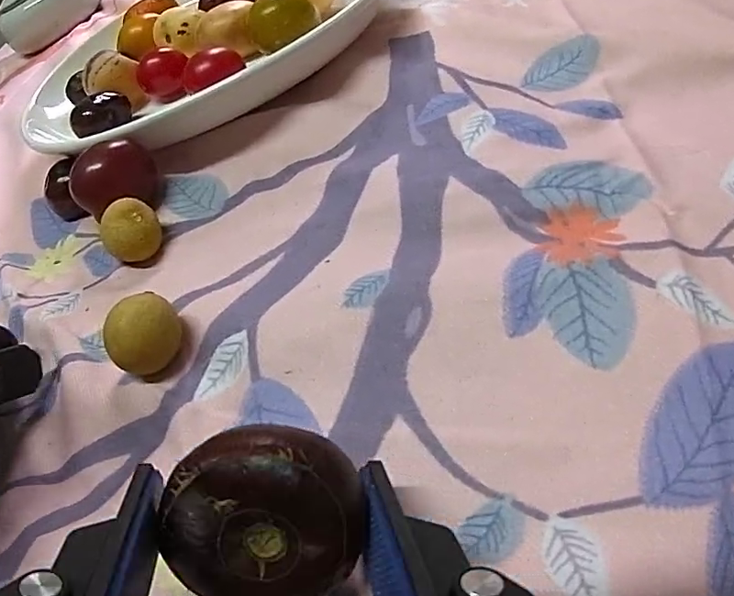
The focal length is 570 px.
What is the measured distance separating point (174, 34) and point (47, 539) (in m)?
0.29

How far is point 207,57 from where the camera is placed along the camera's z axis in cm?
26.1

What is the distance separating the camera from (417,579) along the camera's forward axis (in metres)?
0.08

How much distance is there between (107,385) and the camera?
17.8 centimetres

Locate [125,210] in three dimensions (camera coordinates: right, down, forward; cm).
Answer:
(-9.6, -3.7, 21.2)

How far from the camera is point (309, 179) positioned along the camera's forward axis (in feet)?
0.73

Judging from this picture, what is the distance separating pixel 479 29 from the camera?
264 millimetres

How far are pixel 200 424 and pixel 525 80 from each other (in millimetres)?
191

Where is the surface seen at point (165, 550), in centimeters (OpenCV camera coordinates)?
(-3.9, 5.0, 9.8)

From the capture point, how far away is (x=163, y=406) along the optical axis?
16.7cm

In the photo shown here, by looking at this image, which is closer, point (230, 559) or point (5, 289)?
point (230, 559)

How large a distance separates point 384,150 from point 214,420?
0.12 meters

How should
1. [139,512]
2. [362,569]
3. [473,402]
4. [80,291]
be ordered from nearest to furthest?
[139,512], [362,569], [473,402], [80,291]

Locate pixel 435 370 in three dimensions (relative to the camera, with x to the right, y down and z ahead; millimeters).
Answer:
(18, 19, 150)

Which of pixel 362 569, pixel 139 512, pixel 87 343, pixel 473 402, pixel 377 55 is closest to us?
pixel 139 512

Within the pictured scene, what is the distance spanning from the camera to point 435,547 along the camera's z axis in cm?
8.8

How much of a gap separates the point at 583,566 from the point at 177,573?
8.4 cm

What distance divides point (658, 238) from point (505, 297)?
5.2 centimetres

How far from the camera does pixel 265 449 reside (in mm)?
101

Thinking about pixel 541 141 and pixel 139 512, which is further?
pixel 541 141

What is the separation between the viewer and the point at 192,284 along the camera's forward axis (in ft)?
0.66

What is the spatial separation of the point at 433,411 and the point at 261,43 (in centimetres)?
22.0

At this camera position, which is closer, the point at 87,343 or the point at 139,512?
the point at 139,512
